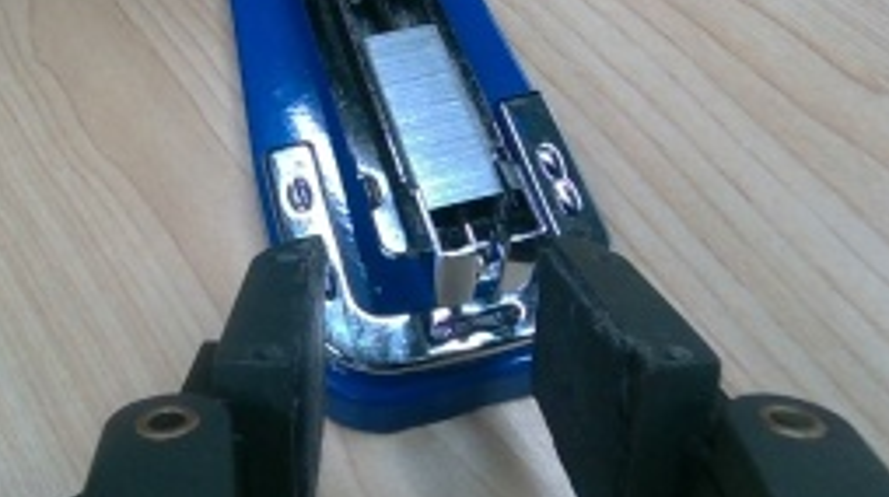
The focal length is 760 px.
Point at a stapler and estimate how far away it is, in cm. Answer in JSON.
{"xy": [414, 159], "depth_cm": 11.7}
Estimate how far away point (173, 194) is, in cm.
15.4
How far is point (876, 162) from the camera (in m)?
0.152
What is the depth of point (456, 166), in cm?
11.5
